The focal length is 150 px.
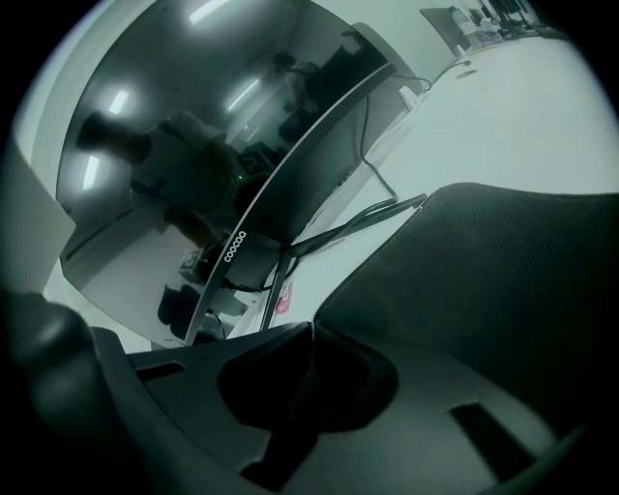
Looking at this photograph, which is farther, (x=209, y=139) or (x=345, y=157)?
(x=345, y=157)

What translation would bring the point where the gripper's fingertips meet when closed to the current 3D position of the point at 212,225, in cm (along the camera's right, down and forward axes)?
(-9.9, -7.8, 3.2)

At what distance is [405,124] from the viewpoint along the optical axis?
0.22 meters

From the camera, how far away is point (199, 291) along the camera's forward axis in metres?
0.16

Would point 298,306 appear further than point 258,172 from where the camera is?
Yes

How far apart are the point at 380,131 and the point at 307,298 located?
13.77 inches

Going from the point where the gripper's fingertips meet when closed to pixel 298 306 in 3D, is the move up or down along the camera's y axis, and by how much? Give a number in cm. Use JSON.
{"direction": "down", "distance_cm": 2.6}

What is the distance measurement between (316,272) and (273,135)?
17.0 centimetres

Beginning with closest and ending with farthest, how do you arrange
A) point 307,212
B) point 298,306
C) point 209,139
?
1. point 209,139
2. point 298,306
3. point 307,212

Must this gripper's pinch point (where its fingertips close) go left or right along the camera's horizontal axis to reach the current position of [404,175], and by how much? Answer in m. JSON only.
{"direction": "right", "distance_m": 0.127}

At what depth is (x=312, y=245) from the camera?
21.2cm

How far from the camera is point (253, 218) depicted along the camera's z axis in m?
0.15

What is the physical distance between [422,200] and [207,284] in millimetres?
263

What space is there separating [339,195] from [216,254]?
23.2 cm

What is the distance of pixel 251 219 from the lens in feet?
0.48

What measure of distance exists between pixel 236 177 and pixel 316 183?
158 millimetres

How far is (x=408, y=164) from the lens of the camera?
0.16 m

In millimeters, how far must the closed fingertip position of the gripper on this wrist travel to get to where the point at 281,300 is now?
139

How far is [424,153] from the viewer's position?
14.8cm

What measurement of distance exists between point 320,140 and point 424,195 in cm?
11.8

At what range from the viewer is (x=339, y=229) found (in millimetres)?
174

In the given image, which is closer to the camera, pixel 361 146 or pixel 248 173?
pixel 248 173

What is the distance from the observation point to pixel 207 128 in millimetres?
95

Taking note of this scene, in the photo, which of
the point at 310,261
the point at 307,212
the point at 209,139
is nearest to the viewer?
the point at 209,139

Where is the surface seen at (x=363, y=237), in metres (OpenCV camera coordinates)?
(0.058, -0.014, 0.161)

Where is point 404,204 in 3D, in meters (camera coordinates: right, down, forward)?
(0.090, -0.044, 0.126)

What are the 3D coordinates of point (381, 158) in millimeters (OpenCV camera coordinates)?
(126, -167, 228)
